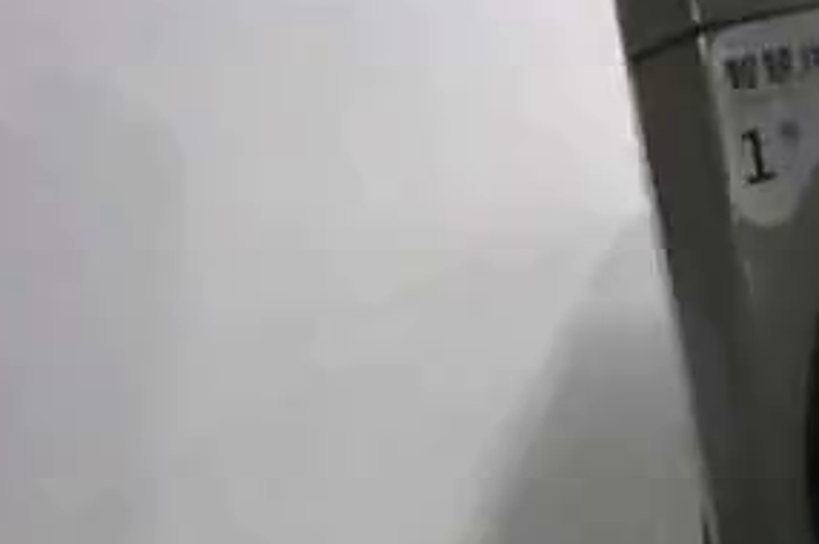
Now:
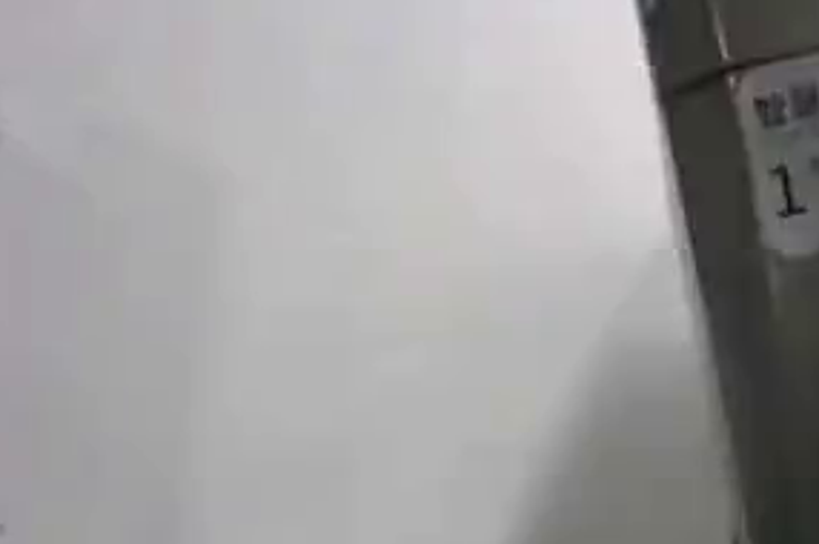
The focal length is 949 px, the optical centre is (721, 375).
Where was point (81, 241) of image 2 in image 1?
[37, 205]
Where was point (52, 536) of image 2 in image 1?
[6, 507]
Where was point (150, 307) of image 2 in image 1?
[109, 274]
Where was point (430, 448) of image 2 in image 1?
[397, 422]
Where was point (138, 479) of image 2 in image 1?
[96, 450]
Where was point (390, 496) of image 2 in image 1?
[355, 471]
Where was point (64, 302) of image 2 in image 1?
[19, 267]
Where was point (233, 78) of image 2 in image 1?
[197, 40]
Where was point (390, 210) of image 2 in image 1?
[359, 179]
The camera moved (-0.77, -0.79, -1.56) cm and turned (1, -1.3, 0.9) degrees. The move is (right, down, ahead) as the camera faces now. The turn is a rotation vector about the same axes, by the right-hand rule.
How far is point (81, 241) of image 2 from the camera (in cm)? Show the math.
Match in image 1: (37, 205)
Lens distortion: too large to triangulate
Estimated depth ≈ 141.0 cm
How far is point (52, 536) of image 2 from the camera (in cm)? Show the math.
Match in image 1: (6, 507)
Lens distortion: too large to triangulate
Estimated depth ≈ 137.7 cm
